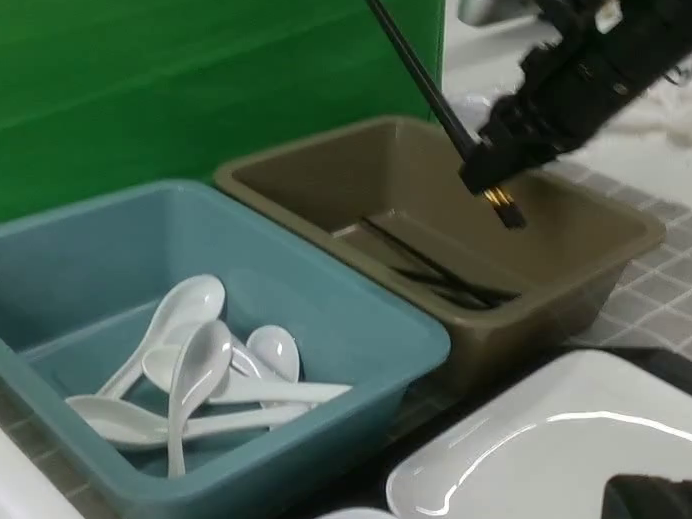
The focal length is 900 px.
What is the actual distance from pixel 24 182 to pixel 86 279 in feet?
0.271

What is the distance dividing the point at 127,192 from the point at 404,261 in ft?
0.826

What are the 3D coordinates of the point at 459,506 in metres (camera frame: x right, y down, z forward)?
(0.068, 0.148, 0.536)

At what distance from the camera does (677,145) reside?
1.099 m

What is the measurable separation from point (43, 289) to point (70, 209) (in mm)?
61

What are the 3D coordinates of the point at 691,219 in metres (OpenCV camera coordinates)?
(0.346, -0.040, 0.915)

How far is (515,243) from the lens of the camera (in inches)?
30.87

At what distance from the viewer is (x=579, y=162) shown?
3.426ft

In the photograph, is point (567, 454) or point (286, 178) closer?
point (567, 454)

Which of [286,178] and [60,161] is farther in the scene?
[286,178]

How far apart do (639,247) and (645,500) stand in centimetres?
59.1

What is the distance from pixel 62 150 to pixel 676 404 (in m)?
0.464

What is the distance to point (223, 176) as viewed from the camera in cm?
73.4

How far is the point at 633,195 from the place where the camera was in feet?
3.185

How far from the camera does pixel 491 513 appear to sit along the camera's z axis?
533mm

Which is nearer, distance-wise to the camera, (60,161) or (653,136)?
(60,161)

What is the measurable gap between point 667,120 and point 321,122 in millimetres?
540

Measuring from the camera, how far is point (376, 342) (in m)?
0.590

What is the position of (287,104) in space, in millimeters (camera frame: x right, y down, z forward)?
(-51, -135, 791)

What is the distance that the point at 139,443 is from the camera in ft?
1.807

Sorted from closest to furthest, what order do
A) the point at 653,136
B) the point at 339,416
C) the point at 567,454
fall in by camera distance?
1. the point at 339,416
2. the point at 567,454
3. the point at 653,136

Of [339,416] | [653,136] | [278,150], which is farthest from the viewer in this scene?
[653,136]

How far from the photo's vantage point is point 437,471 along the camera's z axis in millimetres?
549
